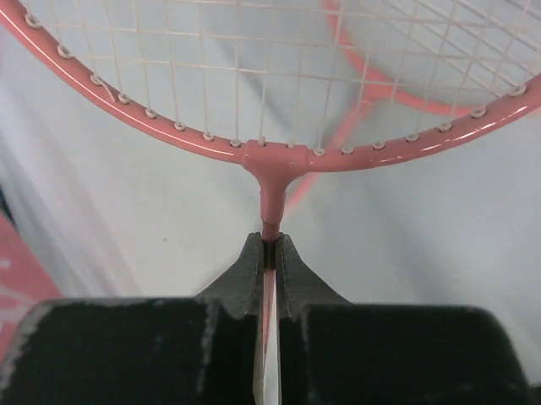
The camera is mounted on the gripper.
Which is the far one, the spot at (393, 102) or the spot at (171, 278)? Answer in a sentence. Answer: My answer is the spot at (171, 278).
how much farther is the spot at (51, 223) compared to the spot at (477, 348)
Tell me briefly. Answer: Approximately 49.8 centimeters.
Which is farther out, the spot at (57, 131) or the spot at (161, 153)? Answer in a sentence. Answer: That would be the spot at (57, 131).
